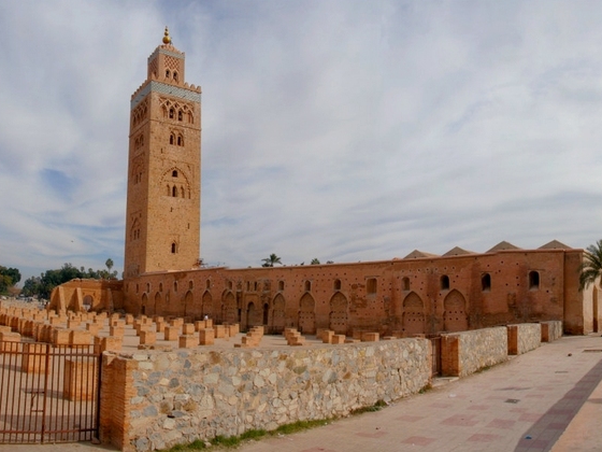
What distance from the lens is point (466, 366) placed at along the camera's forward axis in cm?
1093

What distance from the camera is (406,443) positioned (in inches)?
244

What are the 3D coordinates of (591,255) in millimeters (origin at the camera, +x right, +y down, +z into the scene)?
(12190, 1244, 22431)

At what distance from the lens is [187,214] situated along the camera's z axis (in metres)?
49.5

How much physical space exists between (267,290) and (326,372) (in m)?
27.6

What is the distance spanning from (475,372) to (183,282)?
3377cm

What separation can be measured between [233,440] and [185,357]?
110 centimetres

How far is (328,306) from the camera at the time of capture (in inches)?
1221

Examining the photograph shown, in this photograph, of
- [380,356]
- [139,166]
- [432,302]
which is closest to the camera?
[380,356]

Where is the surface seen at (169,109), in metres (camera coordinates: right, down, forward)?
(-11.76, -10.44, 49.88)

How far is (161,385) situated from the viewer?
5.83m

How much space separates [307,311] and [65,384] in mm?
24596

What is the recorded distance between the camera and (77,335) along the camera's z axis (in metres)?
17.2

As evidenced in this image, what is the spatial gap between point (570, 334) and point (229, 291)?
22.5m

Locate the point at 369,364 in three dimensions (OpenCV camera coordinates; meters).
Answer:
(1.02, 2.06, 8.14)

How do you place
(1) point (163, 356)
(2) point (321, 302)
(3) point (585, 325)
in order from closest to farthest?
(1) point (163, 356) < (3) point (585, 325) < (2) point (321, 302)

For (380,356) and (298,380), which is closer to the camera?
(298,380)

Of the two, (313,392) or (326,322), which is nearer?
(313,392)

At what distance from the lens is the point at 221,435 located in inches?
244

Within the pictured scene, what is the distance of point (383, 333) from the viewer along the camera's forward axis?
28.5 m

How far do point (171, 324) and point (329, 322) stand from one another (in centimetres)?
980

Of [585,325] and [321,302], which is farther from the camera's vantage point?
[321,302]

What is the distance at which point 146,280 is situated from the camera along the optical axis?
46.8m
